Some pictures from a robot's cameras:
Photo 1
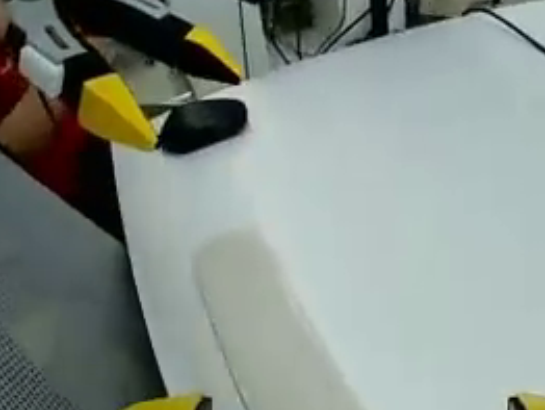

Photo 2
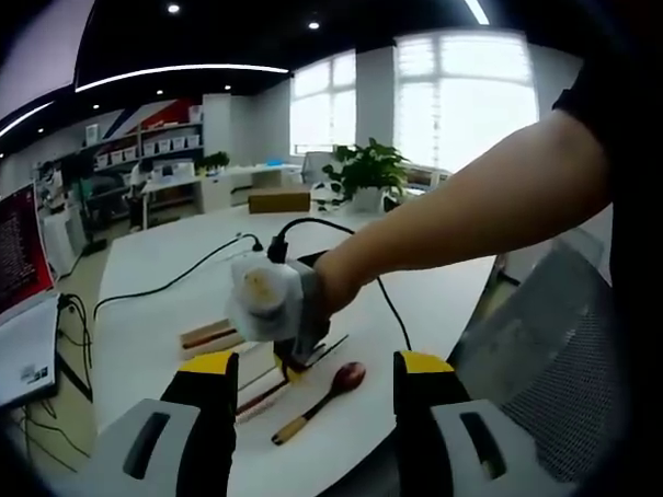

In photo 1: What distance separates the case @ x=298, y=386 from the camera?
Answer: 9.9 inches
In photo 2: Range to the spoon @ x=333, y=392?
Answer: 11.1 inches
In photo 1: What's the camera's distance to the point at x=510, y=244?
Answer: 11.3 inches
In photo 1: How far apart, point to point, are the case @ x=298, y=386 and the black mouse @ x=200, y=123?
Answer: 11.5 inches
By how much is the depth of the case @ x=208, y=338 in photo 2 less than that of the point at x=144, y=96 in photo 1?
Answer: 79.5 inches
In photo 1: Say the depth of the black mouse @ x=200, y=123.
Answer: 17.8 inches
